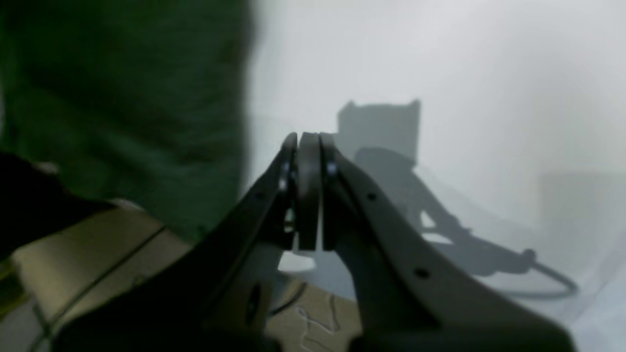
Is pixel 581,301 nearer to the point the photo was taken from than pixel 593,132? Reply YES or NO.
NO

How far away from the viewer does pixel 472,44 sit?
10.4 cm

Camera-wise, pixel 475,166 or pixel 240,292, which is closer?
Pixel 240,292

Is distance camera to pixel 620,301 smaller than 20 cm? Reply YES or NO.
YES

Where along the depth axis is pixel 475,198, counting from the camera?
12.6 cm

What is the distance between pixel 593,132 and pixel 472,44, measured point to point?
5.8 cm

